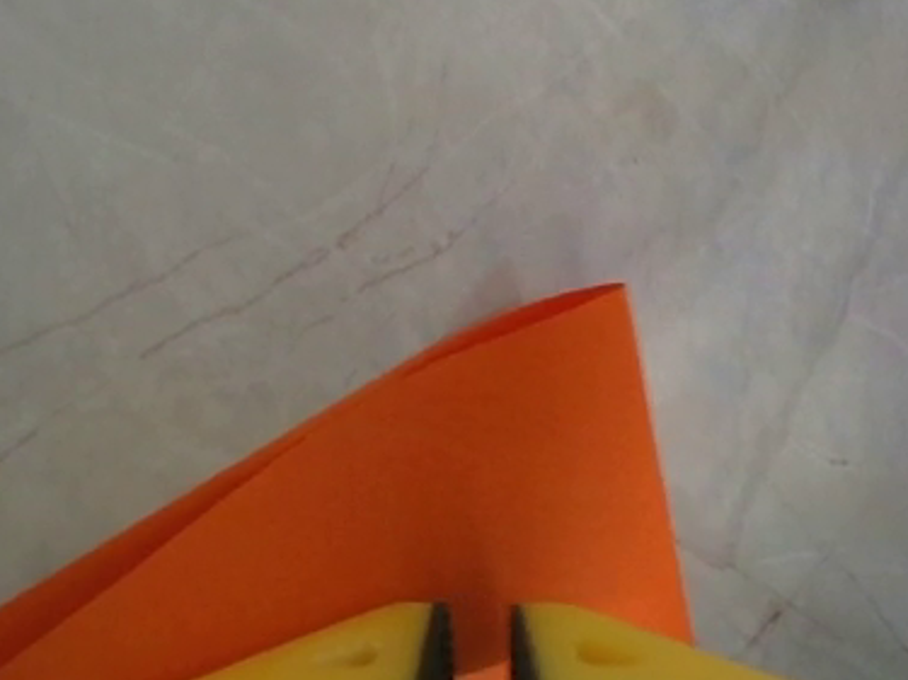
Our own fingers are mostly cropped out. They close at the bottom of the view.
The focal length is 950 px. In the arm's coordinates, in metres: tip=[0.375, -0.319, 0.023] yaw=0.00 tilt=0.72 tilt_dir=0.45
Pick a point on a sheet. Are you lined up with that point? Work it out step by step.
Sheet: at (461, 482)
Where the gripper would land if it went straight down: (468, 645)
Gap right in the picture: about -0.001 m
Gap up in the picture: about 0.017 m
Picture right, in the arm's axes = (cos(yaw), sin(yaw)) = (cos(0.00), sin(0.00)) = (1.000, 0.000)
Picture up, in the arm's axes = (-sin(yaw), cos(yaw)) = (0.000, 1.000)
Move = gap right * picture right + gap up * picture up = -0.001 * (1.000, 0.000) + 0.017 * (0.000, 1.000) = (-0.001, 0.017) m
New position = tip + move = (0.375, -0.319) + (-0.001, 0.017) = (0.374, -0.302) m
Distance to move = sqrt((-0.001)^2 + 0.017^2) = 0.017 m
Lined up (within 0.02 m)? 0.017 < 0.02, so yes
